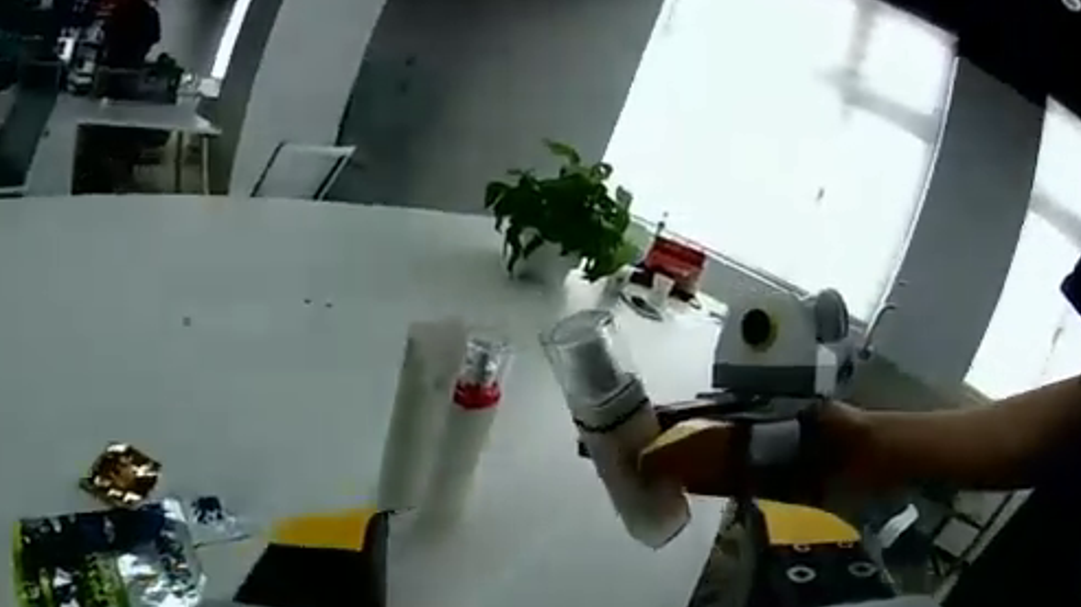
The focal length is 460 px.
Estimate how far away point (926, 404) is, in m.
1.23
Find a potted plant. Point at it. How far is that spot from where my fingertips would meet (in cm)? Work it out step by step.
Where the fingertips would meet: at (548, 478), depth ≈ 12.4 cm
Potted plant: at (564, 220), depth ≈ 106.7 cm
Forward = object depth − fingertip depth = 106.7 − 12.4 = 94.3 cm
Right of the fingertips ≈ 1.9 cm
Down from the fingertips ≈ -23.7 cm
Straight-line distance = √(forward² + right² + down²) = √(94.3² + 1.9² + (-23.7)²) = 97.3 cm
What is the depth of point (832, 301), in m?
0.26
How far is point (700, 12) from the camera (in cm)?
230.5
